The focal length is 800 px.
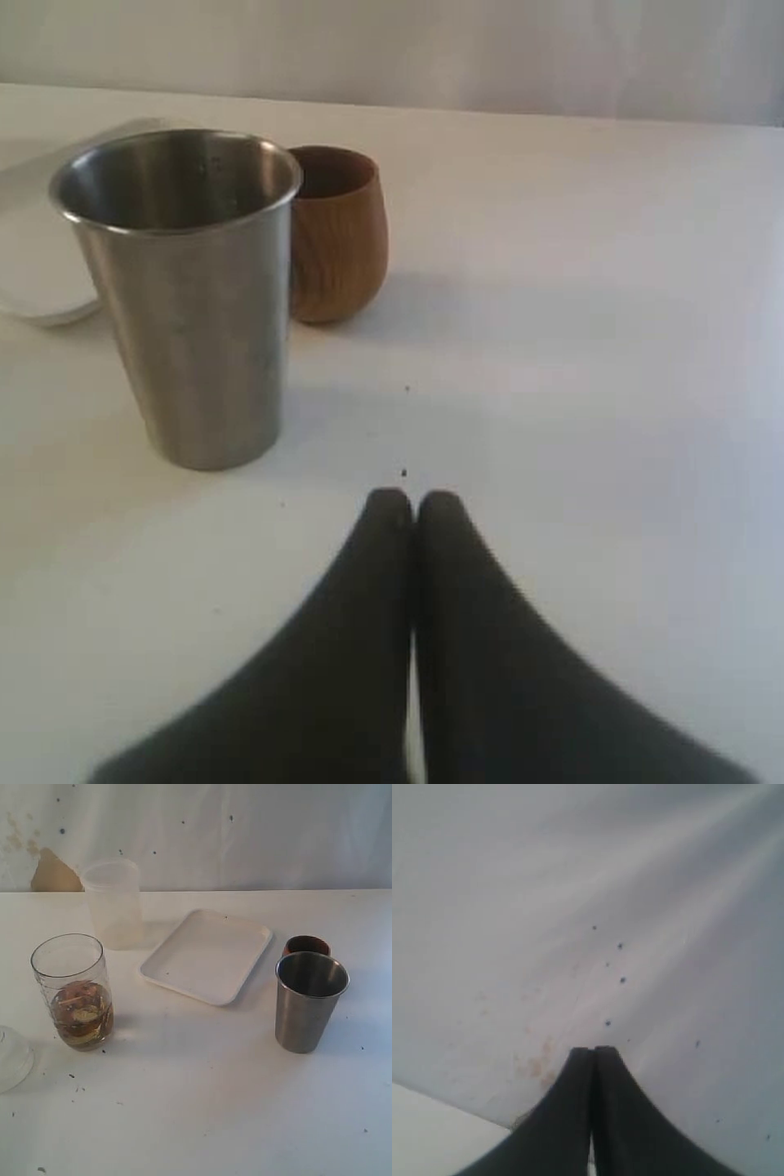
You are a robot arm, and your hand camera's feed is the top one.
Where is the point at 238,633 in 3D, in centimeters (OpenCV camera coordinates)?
(-5.3, 8.3, 28.4)

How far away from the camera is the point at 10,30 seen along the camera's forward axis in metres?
0.720

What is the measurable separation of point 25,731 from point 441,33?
0.608 metres

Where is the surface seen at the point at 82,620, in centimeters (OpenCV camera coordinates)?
(-10.8, 8.0, 28.8)

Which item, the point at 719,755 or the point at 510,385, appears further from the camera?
the point at 510,385

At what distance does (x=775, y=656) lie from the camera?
0.278 meters

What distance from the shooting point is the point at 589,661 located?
27.6 cm

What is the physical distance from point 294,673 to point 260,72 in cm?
72.7

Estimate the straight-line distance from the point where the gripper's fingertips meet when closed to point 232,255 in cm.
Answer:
17.7

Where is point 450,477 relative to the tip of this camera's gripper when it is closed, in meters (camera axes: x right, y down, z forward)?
(0.021, 0.008, 0.223)

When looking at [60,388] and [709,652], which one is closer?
[709,652]

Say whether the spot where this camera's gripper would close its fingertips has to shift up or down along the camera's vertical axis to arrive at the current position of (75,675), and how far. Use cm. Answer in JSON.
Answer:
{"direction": "down", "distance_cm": 6.4}

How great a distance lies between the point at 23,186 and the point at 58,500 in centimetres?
31.8

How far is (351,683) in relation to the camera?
0.232 ft

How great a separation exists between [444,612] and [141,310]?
8.68 inches

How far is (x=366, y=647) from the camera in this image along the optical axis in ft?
0.253

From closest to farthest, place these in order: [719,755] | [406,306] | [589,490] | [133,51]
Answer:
1. [719,755]
2. [589,490]
3. [406,306]
4. [133,51]

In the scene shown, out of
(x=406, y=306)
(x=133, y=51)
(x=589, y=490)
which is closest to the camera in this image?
(x=589, y=490)

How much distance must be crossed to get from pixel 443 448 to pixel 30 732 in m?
0.187

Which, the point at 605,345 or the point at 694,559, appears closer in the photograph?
the point at 694,559

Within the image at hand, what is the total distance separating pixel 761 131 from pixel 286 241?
1.786ft

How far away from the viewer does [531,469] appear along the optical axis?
349 millimetres

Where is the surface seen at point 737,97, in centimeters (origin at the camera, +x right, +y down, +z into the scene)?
(29.7, -25.3, 68.3)

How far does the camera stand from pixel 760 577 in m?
0.304

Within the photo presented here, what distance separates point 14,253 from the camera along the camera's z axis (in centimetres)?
49.0

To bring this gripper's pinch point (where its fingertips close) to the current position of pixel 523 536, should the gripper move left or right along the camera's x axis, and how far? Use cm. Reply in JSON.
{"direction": "right", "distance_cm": 4.8}

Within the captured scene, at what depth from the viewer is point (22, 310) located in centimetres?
42.9
